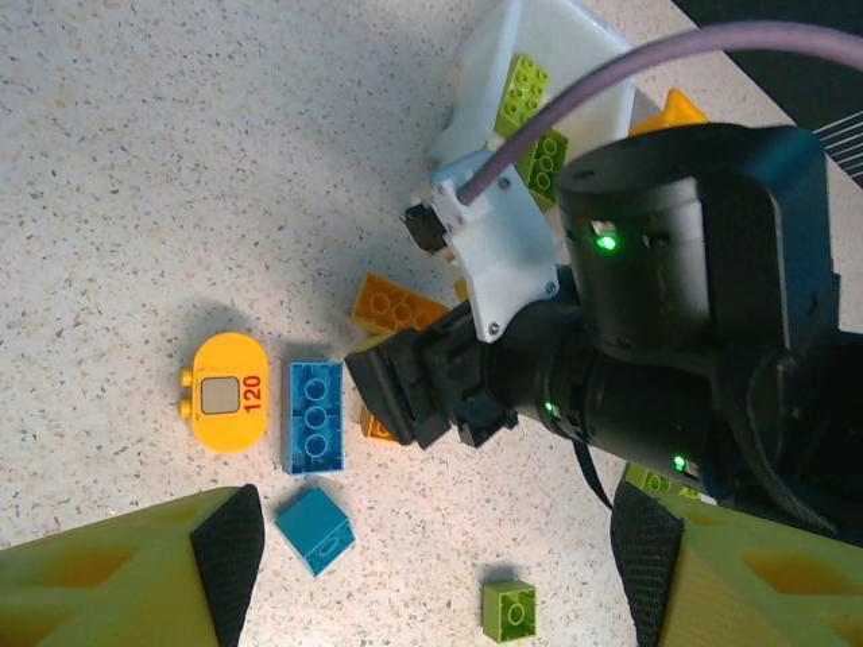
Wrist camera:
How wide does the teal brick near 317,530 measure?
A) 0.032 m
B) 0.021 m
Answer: A)
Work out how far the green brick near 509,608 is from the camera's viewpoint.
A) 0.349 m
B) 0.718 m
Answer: A)
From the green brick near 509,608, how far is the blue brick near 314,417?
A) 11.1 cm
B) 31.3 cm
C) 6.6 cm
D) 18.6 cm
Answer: D)
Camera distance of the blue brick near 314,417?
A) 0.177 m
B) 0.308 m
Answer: B)
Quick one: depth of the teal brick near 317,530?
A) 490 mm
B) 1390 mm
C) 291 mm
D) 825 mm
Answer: C)
